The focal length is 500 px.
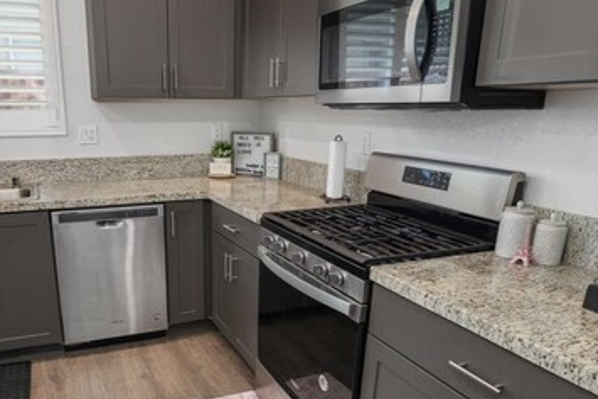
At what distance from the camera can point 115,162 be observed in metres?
3.09

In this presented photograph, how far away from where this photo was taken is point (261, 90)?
287 centimetres

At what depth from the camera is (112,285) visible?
263 cm

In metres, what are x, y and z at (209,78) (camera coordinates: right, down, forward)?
(-0.54, -0.71, 3.03)

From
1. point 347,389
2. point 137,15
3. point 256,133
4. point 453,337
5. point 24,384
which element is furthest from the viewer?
point 256,133

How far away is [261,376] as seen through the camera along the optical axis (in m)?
2.29

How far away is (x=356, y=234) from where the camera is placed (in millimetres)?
1864

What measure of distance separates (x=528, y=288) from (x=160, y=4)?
2.37 meters

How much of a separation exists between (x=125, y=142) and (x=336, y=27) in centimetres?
163

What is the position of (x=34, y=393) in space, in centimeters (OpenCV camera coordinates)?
(-130, 95, 223)

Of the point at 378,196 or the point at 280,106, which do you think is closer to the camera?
the point at 378,196

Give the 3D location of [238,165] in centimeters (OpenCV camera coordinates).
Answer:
(-42, -22, 337)

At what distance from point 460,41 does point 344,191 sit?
3.80 ft

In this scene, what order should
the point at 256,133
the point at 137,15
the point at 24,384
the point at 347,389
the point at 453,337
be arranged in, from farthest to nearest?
the point at 256,133
the point at 137,15
the point at 24,384
the point at 347,389
the point at 453,337

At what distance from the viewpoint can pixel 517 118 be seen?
187 cm

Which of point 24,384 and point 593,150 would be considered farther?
point 24,384

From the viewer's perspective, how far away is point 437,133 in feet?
7.22

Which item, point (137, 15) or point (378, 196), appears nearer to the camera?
point (378, 196)

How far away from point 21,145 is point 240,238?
1.50 metres

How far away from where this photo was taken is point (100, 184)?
9.72 feet

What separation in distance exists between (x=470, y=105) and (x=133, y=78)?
6.26 ft

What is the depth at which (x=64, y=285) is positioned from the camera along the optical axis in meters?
2.52

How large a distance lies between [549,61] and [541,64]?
1.0 inches
